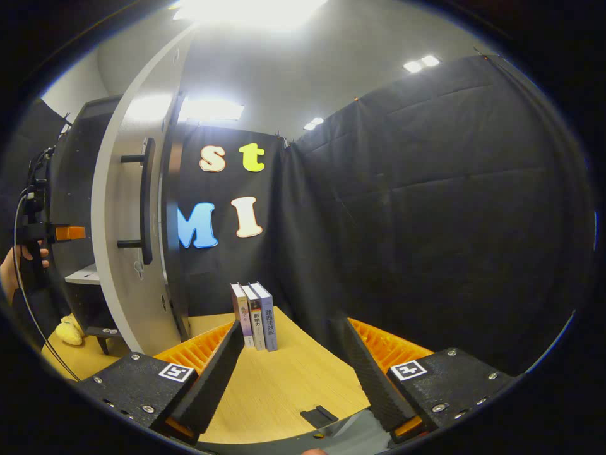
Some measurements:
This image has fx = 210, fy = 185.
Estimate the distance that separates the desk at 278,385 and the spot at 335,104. ~46.0 inches.
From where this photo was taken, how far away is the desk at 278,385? ~6.2 inches.
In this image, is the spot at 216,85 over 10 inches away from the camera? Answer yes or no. Yes.
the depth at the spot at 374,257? ~12.2 inches.
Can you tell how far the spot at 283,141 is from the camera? ~21.6 inches.
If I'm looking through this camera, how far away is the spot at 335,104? ~33.6 inches.
